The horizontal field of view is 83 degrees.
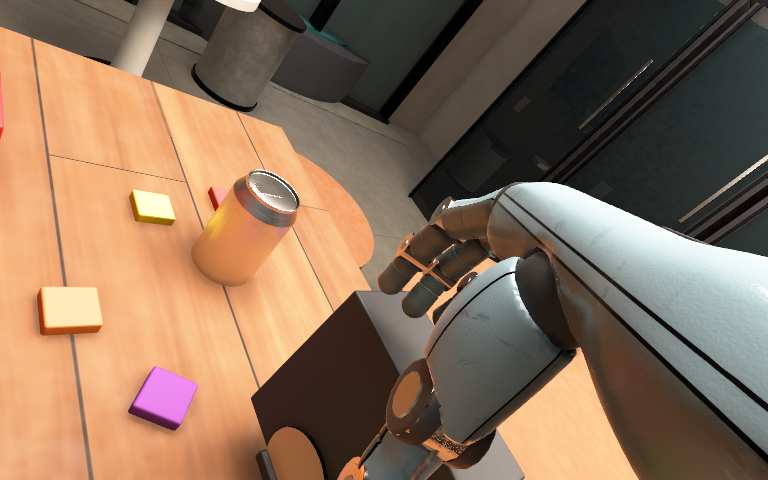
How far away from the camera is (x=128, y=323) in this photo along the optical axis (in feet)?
1.115

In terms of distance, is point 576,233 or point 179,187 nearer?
point 576,233

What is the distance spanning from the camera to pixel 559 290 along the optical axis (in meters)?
0.096

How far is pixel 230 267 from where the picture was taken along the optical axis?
1.362 feet

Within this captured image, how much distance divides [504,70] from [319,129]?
220.8cm

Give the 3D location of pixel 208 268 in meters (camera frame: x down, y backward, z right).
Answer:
(0.027, -0.417, -0.168)

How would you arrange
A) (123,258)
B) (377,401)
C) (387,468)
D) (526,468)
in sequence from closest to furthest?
(387,468)
(377,401)
(123,258)
(526,468)

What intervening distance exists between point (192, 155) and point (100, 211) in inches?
6.60

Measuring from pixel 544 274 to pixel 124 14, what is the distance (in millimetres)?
3046

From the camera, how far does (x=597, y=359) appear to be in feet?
0.244

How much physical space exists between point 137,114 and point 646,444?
0.600 meters

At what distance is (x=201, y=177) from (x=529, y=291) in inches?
19.63

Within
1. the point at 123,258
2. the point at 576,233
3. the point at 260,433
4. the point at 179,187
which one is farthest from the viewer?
the point at 179,187

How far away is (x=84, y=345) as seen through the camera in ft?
1.010

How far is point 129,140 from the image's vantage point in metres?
0.485

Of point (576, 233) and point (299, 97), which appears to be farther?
point (299, 97)

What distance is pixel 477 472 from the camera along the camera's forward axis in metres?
0.220

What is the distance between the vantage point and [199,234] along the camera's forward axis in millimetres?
456

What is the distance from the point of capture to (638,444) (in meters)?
0.064

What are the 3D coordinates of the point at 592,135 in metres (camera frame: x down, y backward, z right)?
(-0.623, -2.604, 1.244)

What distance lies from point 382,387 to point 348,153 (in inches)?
120.97

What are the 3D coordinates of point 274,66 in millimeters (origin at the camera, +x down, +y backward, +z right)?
(-987, -2484, -623)

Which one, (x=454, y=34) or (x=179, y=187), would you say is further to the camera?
(x=454, y=34)
